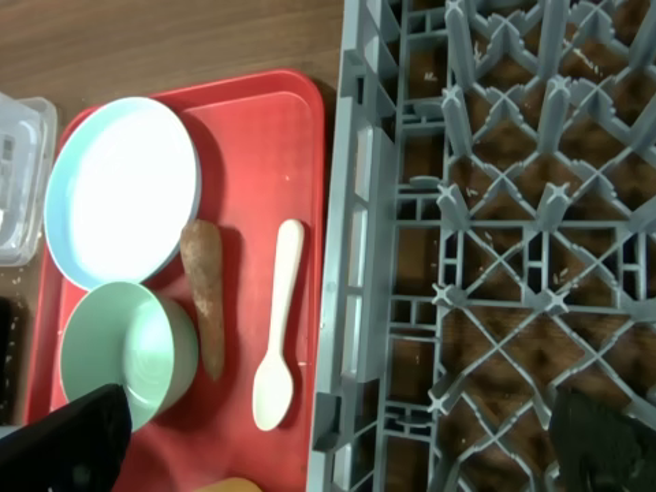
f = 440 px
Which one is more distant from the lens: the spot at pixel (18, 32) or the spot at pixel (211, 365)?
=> The spot at pixel (18, 32).
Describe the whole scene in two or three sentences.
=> A red tray on a wooden surface holds a round plate, a green bowl, a pale spoon and a long brown object that looks like a root vegetable. To its right is a large grey plastic rack with a lattice base and upright prongs, and nothing is loaded in the part that can be seen. A clear plastic container is partly visible at the left edge, and dark gripper fingers show at the bottom corners.
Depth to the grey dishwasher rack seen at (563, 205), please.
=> 22.4 centimeters.
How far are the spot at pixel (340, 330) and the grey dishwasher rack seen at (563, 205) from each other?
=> 13.2 centimeters.
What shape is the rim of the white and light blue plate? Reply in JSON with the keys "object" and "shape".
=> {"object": "plate", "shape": "round"}
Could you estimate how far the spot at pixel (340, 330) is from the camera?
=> 23.5 centimeters.
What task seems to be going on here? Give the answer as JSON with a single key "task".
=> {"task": "moving dishes between the tray and the dish rack"}
